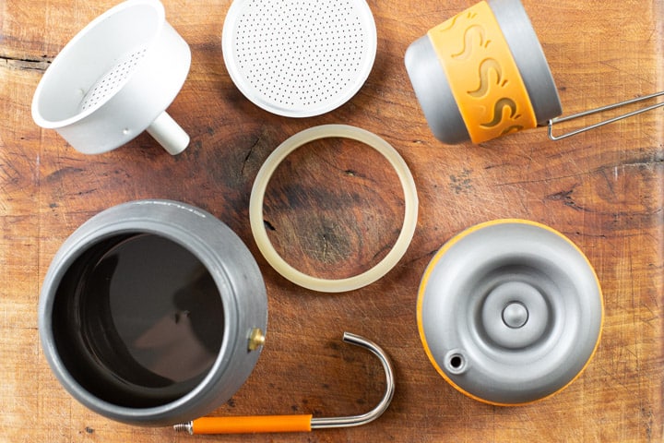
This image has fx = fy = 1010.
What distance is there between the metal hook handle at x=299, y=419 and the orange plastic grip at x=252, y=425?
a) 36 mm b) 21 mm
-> b)
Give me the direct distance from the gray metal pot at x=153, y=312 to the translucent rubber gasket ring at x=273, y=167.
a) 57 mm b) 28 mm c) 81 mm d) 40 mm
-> c)
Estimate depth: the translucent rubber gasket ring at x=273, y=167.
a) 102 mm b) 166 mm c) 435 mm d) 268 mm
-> c)
